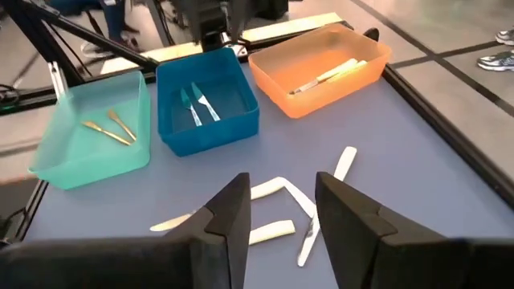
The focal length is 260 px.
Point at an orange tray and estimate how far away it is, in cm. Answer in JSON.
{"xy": [322, 59], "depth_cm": 65.5}
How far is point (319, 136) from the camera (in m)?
0.486
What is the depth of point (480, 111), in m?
1.593
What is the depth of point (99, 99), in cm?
63.0
